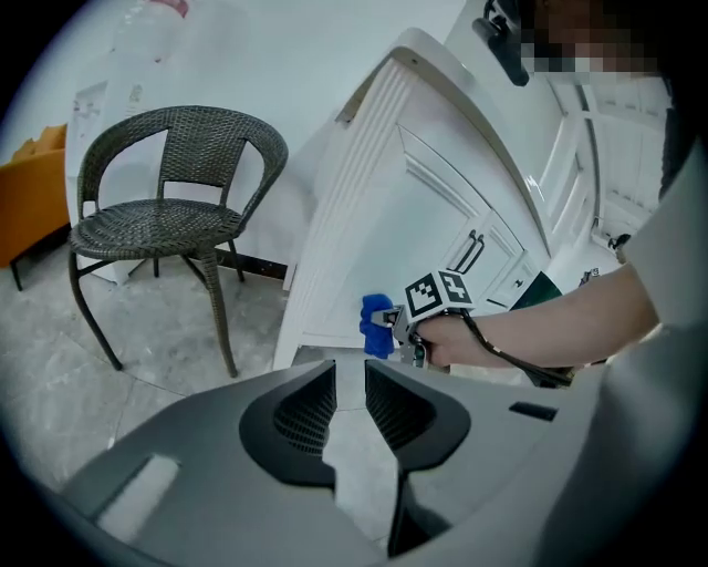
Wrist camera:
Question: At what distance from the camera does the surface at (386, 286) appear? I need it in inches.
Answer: It's roughly 14.4 in from the lens.

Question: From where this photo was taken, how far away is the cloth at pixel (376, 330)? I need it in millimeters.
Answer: That's 337 mm.

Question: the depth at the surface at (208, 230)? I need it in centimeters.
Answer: I'd say 24.9 cm.

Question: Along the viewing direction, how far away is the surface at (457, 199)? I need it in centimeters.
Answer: 27.4 cm or so.

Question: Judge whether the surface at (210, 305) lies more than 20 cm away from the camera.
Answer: yep

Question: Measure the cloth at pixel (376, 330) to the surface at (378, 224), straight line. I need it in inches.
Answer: Straight line: 8.3 in.

